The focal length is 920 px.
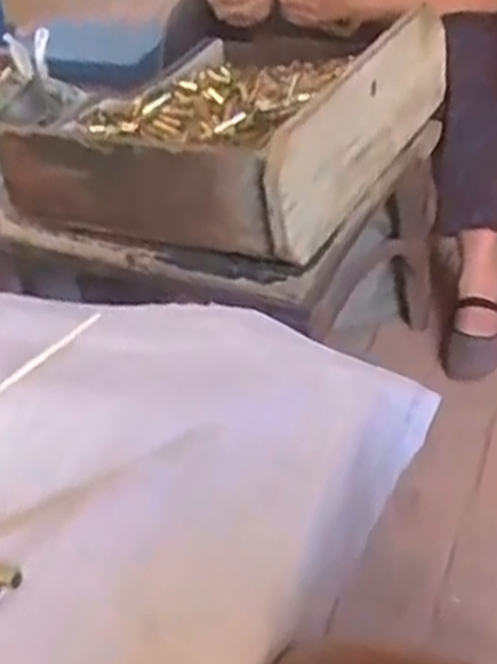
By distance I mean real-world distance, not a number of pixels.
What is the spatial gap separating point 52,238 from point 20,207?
6.2 cm

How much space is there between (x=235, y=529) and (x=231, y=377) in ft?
0.38

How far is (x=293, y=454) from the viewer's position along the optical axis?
523 mm

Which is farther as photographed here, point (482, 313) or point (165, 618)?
point (482, 313)

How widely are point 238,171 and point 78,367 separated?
349mm

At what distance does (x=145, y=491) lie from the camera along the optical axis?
1.663 feet

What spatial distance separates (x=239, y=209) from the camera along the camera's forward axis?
3.031ft

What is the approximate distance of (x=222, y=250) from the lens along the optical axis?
3.196ft

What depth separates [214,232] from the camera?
96.2 cm

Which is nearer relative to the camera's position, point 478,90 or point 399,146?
point 399,146

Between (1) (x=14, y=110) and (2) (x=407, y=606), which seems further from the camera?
(1) (x=14, y=110)

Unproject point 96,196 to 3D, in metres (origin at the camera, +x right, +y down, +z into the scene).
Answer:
(-0.162, -0.145, 1.008)

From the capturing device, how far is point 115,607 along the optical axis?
45.7cm

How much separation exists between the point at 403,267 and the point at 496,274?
0.18 metres

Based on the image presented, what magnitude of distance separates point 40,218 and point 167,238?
170 millimetres

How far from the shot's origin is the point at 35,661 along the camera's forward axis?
17.56 inches

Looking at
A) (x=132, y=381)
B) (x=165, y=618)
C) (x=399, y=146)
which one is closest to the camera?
(x=165, y=618)

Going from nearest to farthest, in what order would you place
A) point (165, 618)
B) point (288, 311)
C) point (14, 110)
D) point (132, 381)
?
point (165, 618), point (132, 381), point (288, 311), point (14, 110)

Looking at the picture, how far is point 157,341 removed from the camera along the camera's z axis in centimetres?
62.8

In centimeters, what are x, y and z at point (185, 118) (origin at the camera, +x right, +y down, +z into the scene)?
(-7.0, -23.7, 103.8)

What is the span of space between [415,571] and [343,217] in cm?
42.2

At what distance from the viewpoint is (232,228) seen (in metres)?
0.94

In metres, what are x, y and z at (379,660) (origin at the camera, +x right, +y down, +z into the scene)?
(0.057, 0.142, 0.395)
